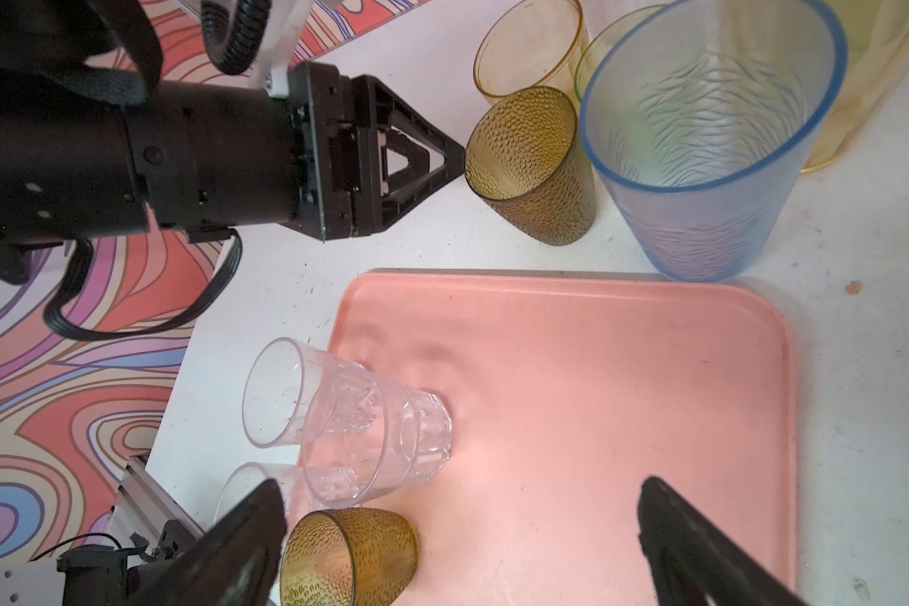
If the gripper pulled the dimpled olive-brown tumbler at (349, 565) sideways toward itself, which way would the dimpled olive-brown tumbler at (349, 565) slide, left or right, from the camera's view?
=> Right.
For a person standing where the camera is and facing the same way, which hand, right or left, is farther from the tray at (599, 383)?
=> Left.
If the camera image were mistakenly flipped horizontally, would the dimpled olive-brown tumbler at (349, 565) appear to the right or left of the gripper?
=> Right.
